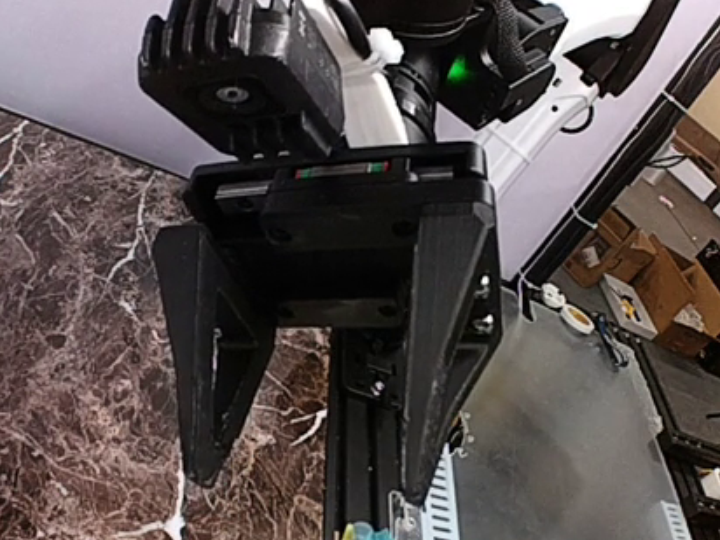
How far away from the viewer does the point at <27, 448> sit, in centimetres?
35.8

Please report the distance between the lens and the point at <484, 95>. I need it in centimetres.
26.7

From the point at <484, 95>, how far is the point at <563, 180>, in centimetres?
53.5

